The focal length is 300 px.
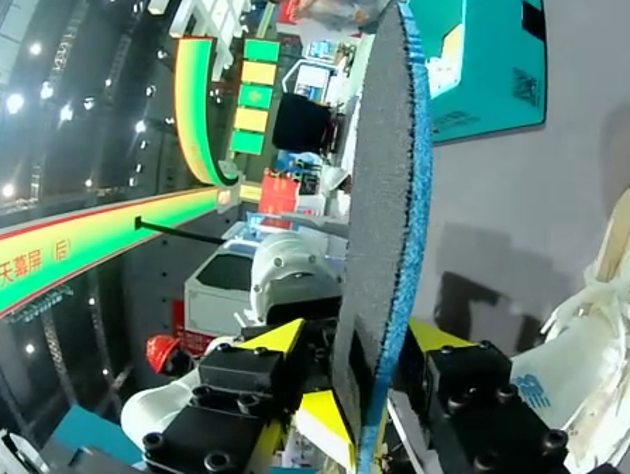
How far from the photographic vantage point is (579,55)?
195mm

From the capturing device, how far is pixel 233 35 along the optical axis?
671.1cm

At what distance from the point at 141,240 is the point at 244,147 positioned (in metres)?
3.53

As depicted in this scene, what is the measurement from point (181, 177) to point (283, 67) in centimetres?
413.8

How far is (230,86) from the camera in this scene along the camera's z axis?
6.97 m

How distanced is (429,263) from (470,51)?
42.1cm

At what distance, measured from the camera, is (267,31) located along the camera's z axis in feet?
21.42

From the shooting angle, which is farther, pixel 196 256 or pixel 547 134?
pixel 196 256

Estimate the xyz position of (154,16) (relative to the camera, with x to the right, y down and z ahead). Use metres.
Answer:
(-3.949, -4.889, 4.744)

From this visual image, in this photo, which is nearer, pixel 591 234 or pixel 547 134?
pixel 591 234

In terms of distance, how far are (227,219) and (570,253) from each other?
8.20 meters

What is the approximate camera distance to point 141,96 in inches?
220.20

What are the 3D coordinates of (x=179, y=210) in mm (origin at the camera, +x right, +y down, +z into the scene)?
(-3603, -626, 7328)

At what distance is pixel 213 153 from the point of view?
24.567 ft

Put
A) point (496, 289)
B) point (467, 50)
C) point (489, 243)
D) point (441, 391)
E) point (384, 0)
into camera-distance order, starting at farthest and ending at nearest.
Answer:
point (384, 0) → point (489, 243) → point (496, 289) → point (467, 50) → point (441, 391)

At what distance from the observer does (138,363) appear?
6.75m

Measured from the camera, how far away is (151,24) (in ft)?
15.83

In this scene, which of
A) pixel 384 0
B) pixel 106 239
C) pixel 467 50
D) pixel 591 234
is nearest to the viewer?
pixel 591 234

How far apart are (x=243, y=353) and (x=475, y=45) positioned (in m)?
0.36

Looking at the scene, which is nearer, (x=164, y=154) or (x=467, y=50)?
(x=467, y=50)

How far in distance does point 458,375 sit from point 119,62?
7082 millimetres

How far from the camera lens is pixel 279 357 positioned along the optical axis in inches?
3.39

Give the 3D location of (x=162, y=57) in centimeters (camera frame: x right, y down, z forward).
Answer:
(-393.6, -426.9, 570.9)
